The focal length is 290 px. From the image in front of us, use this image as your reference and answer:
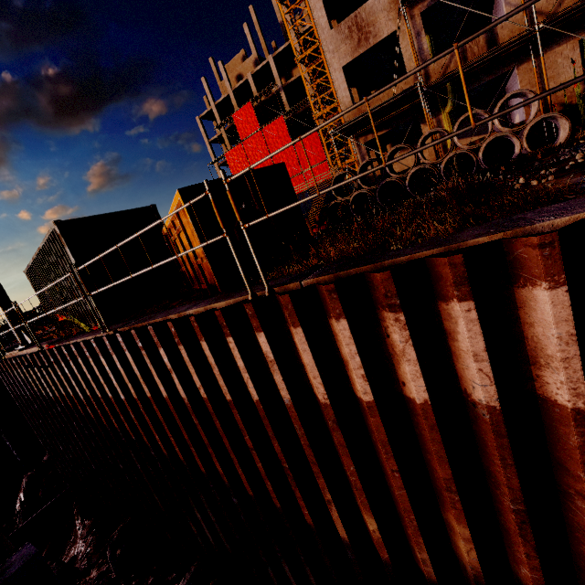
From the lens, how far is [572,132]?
10273 millimetres

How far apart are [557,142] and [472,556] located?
505 inches

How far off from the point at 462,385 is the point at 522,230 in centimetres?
130

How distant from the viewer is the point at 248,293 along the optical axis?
3.73 metres

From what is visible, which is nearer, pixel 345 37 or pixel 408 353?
pixel 408 353

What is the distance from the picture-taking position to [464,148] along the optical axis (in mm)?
10727

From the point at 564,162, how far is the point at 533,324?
5.78 m

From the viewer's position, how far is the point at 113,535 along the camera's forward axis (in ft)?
26.1

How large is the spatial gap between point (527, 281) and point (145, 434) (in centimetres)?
657

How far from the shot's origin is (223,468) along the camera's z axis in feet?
15.6

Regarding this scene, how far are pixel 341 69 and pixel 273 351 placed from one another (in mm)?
18012

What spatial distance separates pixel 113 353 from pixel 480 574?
5.79 meters

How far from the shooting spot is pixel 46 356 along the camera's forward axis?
7.11 meters

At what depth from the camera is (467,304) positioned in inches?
83.3

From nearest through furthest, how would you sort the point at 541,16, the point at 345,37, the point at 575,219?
the point at 575,219 < the point at 541,16 < the point at 345,37

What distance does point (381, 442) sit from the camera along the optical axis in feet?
9.68

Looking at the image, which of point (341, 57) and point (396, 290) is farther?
point (341, 57)

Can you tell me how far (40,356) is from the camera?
7383 mm

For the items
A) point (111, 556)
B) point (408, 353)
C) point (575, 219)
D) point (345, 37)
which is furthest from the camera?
point (345, 37)

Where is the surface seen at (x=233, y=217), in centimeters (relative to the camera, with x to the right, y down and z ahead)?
(-93, -118, 459)

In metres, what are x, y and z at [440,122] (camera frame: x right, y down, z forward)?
(7.32, -8.41, 14.51)

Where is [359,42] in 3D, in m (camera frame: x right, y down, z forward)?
(3.43, -12.77, 14.94)

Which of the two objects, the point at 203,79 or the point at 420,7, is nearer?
the point at 420,7
